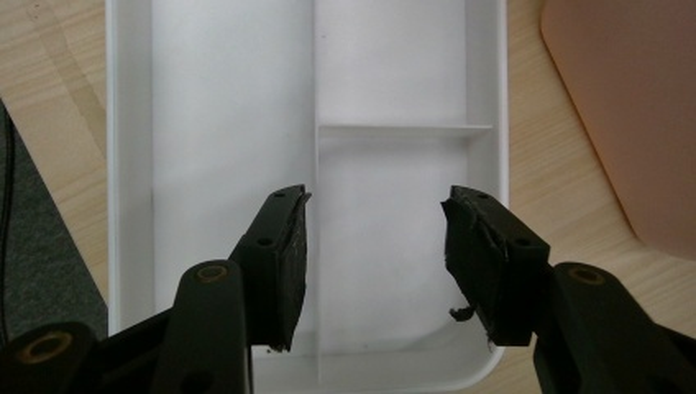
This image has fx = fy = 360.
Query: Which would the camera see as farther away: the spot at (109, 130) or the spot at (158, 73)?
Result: the spot at (158, 73)
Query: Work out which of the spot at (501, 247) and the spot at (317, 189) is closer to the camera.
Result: the spot at (501, 247)
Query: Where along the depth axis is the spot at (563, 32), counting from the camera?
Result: approximately 0.162 m
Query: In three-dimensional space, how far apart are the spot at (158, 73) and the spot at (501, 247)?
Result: approximately 0.161 m
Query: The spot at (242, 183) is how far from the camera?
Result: approximately 0.165 m
